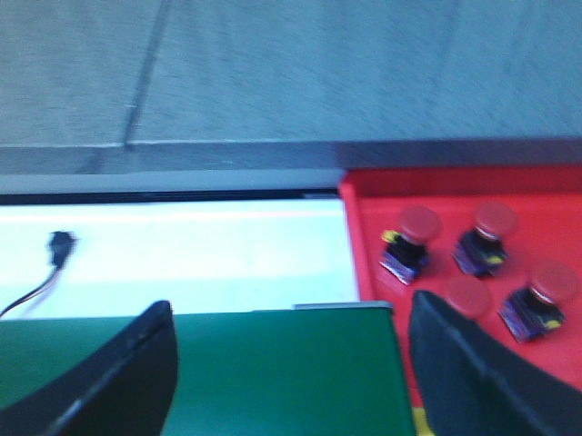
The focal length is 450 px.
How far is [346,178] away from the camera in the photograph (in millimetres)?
487

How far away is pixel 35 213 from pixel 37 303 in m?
0.12

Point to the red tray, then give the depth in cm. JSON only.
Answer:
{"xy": [364, 237], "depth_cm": 46.0}

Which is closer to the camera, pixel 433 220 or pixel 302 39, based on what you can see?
pixel 433 220

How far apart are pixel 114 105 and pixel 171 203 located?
120 mm

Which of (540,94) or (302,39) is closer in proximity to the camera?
(540,94)

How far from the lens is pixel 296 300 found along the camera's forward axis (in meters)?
0.43

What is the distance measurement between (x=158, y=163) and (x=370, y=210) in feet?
0.77

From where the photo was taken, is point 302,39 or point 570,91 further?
point 302,39

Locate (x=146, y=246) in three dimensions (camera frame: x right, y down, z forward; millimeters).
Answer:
(-149, 41, 472)

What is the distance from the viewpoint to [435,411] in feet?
0.33

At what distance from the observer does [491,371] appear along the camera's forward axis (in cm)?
7.5

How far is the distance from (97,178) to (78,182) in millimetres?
23

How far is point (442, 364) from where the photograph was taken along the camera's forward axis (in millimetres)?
93

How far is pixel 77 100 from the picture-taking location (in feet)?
1.57

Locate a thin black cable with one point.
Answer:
(55, 254)

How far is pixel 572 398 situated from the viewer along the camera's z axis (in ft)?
0.22

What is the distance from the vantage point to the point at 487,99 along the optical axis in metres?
0.48

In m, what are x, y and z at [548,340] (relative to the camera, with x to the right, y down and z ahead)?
(0.233, 0.119, 0.404)
